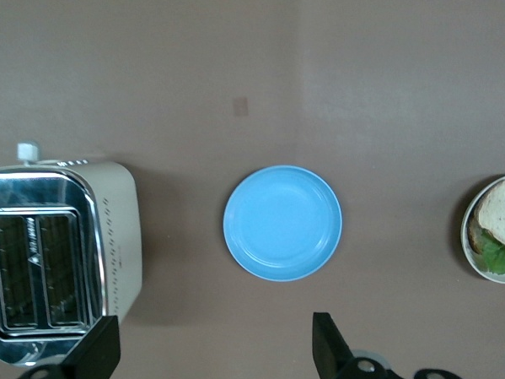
Q1. How far do I shift left or right to line up with the plate seen at column 282, row 219? No need to be exact.
A1. Around 0.08 metres right.

Q2. How far forward is the plate seen at column 282, row 219, measured from the fingertips along where the gripper points? No need to be exact.
A2. 0.40 metres ahead.

